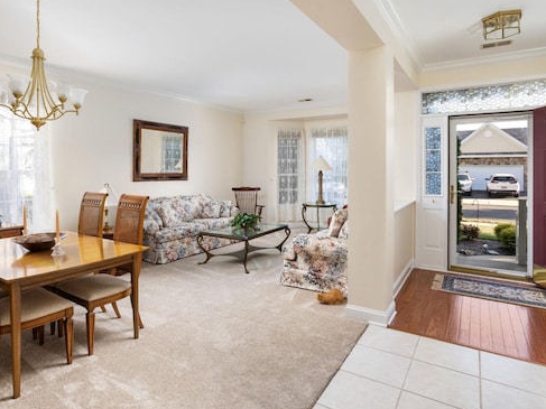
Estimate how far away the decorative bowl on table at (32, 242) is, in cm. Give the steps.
Edge pixels: (14, 241), (55, 236)
Physical size ≈ 30.2 cm
Size in the image = √((55 − 14)² + (241 − 236)²) = 41 px
Focal length ≈ 350 px
Depth = focal length × physical size / size in the image = 350 × 30.2 / 41 = 257.8 cm
